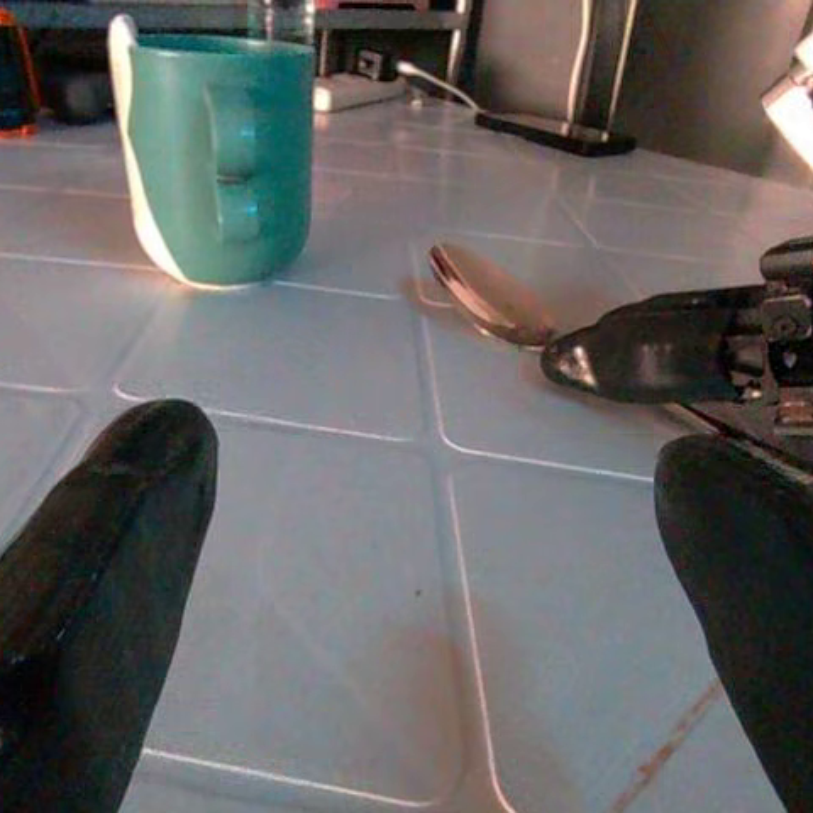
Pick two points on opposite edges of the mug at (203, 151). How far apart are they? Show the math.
Physical size ~ 7.6 cm
Endpoints: (121, 149), (313, 154)
Size in the image = sqrt((313 - 121)**2 + (154 - 149)**2) = 192 px
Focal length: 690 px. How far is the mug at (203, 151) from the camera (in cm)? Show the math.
Depth = focal length * physical size / size in the image = 690 * 7.6 / 192 = 27.3 cm
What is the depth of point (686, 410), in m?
0.233
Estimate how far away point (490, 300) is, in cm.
27.0
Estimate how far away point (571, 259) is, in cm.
36.1
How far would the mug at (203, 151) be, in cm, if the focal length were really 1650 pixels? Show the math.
Depth = focal length * physical size / size in the image = 1650 * 7.6 / 192 = 65.3 cm
